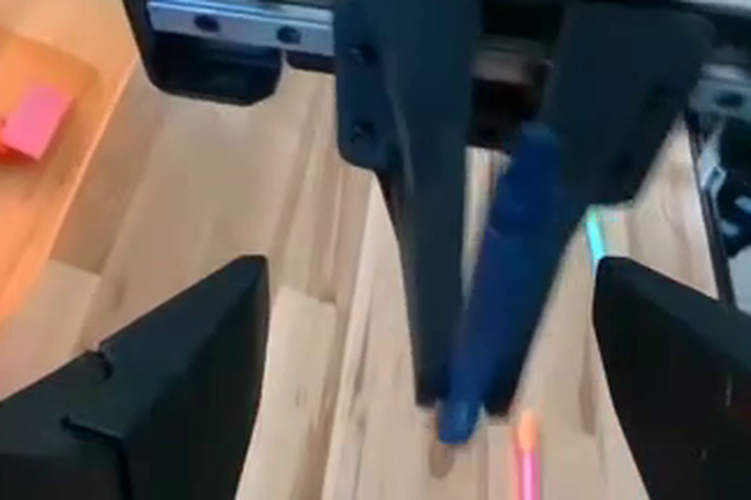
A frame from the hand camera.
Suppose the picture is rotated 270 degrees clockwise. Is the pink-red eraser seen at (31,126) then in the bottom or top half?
bottom
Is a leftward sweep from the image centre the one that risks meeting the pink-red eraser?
yes
